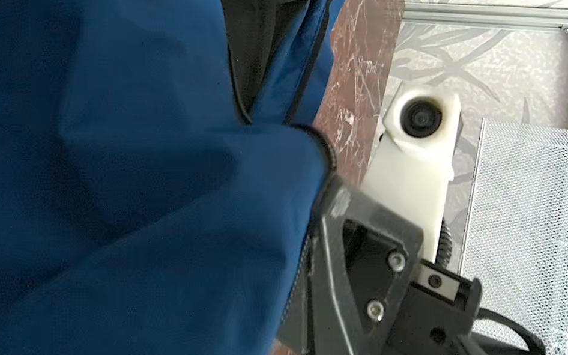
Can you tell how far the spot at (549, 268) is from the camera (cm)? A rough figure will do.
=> Roughly 71 cm.
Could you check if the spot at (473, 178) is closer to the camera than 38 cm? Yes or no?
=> no
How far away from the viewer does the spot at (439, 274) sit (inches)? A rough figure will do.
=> Its depth is about 8 in.
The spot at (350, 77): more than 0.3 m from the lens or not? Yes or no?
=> yes
